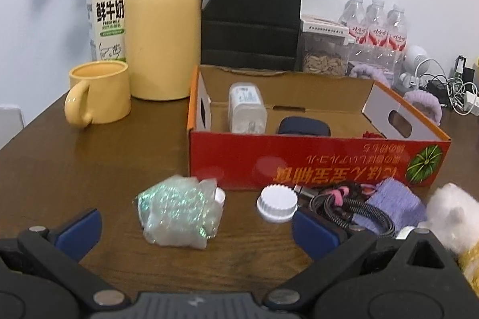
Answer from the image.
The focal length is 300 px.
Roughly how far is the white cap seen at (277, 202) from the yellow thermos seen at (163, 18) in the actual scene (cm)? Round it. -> The distance is about 34 cm.
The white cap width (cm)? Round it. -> About 4 cm, judging by the image.
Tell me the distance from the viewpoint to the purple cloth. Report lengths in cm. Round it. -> 26 cm or so.
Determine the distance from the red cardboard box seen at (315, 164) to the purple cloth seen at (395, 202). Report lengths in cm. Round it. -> Estimated: 10 cm.
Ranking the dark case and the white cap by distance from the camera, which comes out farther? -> It's the dark case.
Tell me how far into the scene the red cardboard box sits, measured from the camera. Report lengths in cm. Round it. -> 29 cm from the camera.
